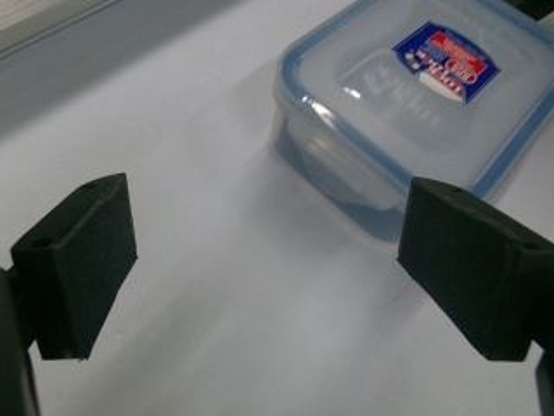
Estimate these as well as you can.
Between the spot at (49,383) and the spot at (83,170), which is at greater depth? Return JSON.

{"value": "spot at (83,170)"}

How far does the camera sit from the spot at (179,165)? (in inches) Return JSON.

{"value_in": 6.7}

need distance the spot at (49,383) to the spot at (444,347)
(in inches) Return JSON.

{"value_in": 5.9}

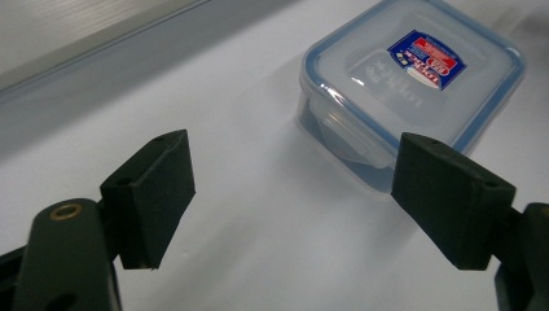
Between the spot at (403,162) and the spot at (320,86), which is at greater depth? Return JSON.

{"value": "spot at (320,86)"}

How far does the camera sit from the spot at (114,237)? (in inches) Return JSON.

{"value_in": 2.8}

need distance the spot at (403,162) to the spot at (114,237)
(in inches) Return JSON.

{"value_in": 3.7}

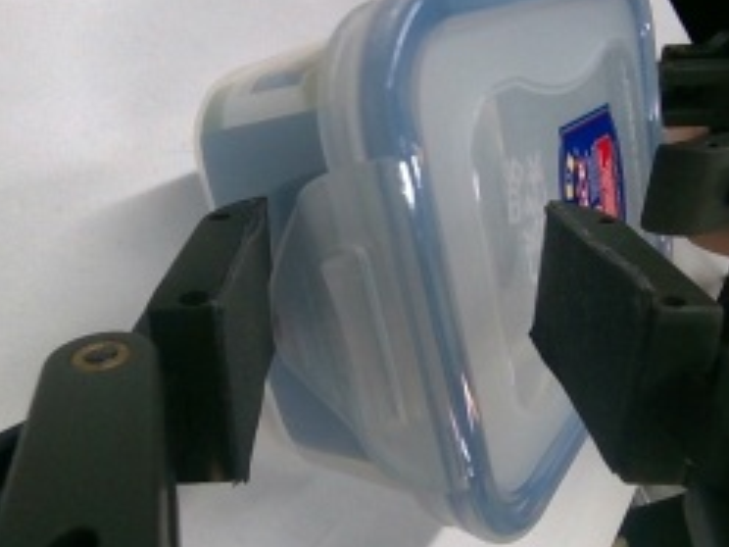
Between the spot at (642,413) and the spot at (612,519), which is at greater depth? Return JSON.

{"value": "spot at (612,519)"}

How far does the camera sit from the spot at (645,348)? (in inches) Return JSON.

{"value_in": 2.9}

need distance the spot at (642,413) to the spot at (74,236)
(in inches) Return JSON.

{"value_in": 3.9}

